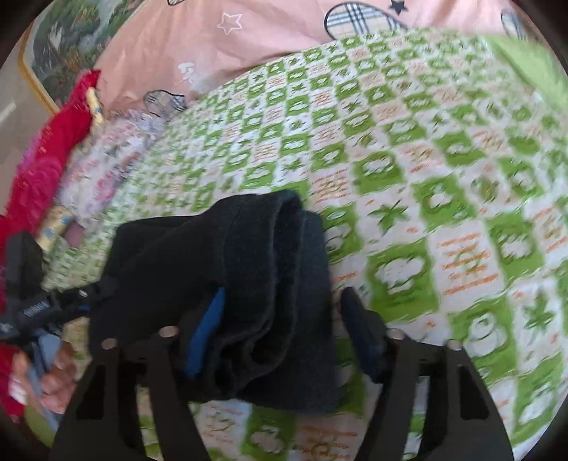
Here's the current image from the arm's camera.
Operator: The point at (359, 268) — depth? Use cm. Number only.
Robot: 12.2
Operator: What's the distance from my viewpoint to the point at (228, 316)? Use cm. Number only.
Robot: 9.7
Operator: Please tell me the depth of the point at (364, 207) as seen from the camera. Use cm. Number only.
Robot: 14.6
Operator: the point at (283, 232) further than 30 cm from cam
True or false?
Robot: False.
Operator: The point at (183, 184) and the point at (457, 226): which one is nearer to the camera?
Robot: point at (457, 226)
Operator: I want to know how far the point at (457, 226) is from the point at (364, 207). Use cm. Number only.
Robot: 6.7
Operator: Estimate depth: the point at (377, 389). Use cm. Number only.
Robot: 7.9
